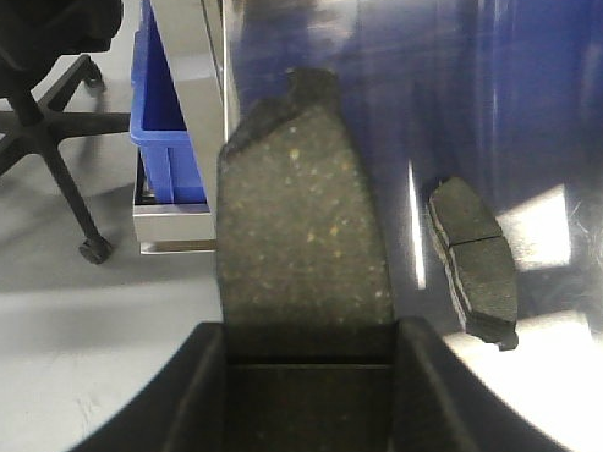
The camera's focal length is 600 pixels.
the spot at (538,402) distance to camera (centimeters)	30
depth to the spot at (517,115) (centimeters)	42
point-to-point distance the spot at (321,262)–the spot at (538,402) (centimeters)	23
camera proximity the spot at (321,262) vs the spot at (47,257)	spot at (321,262)
distance from the spot at (47,257) to the spot at (517,115) (centimeters)	113
depth reading for the spot at (36,80) (centimeters)	100
